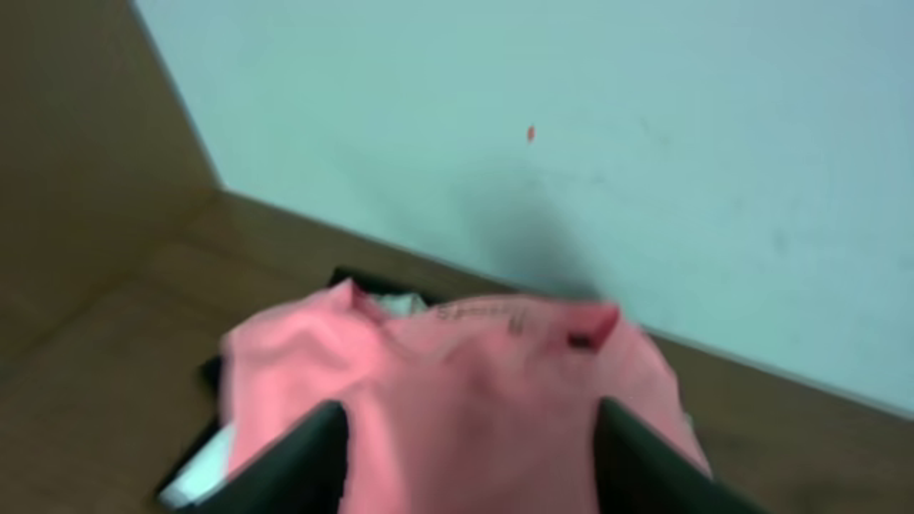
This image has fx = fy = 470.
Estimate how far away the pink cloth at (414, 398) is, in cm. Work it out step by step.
Real size ≈ 26.7 cm
Edges: (226, 398), (677, 398)
Size in the image = 677 − 226 = 451 px
Distance = focal length × real size ÷ size in the image = 470 × 26.7 ÷ 451 = 27.8 cm
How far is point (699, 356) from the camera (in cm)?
40.2
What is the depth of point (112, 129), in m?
0.390
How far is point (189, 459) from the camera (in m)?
0.332
